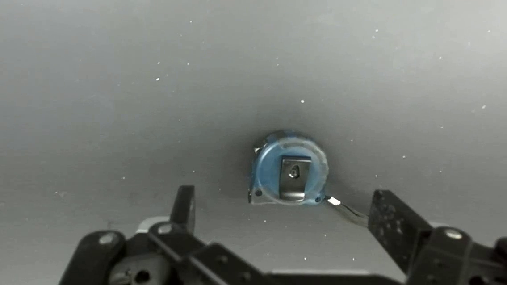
What's the actual width across the tape at (270, 169)?
Answer:
5.9 cm
How far does the tape at (270, 169) lie from the point of view of this shot?
Answer:
26.0 cm
